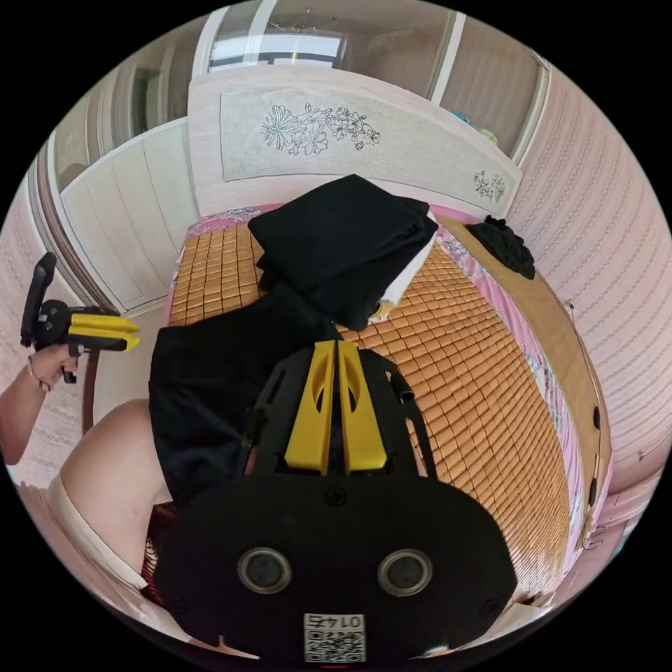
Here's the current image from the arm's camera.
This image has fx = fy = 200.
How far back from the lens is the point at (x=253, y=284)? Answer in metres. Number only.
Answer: 0.375
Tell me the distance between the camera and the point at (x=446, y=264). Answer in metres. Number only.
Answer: 0.535
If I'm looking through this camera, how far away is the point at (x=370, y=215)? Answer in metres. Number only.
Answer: 0.276
